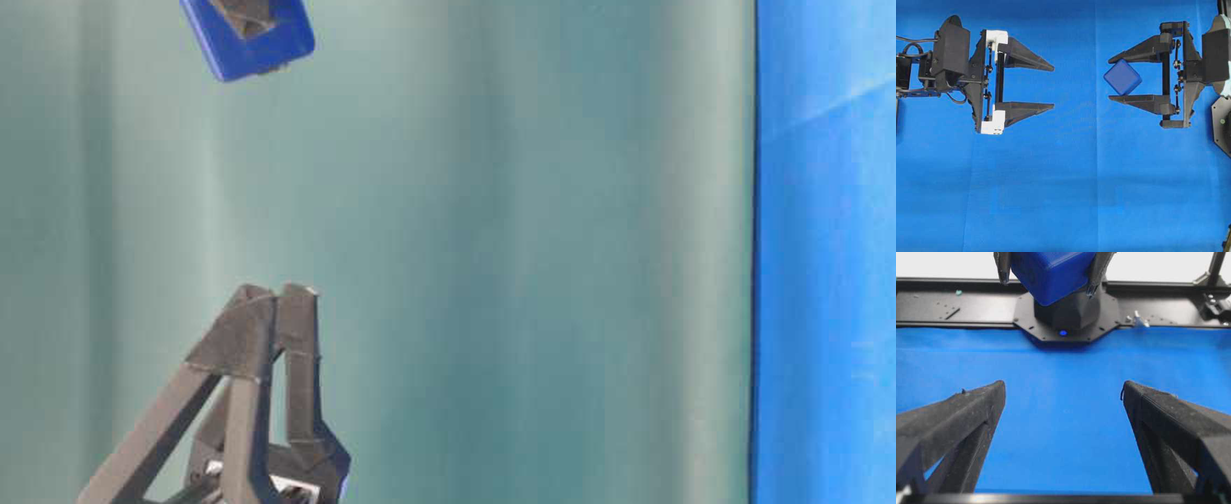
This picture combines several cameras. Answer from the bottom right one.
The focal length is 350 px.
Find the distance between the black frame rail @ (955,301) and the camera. 0.73 m.
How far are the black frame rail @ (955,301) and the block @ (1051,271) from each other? 0.46 m.
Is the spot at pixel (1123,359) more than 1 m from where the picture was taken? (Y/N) N.
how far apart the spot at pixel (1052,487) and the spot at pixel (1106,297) 0.41 m.
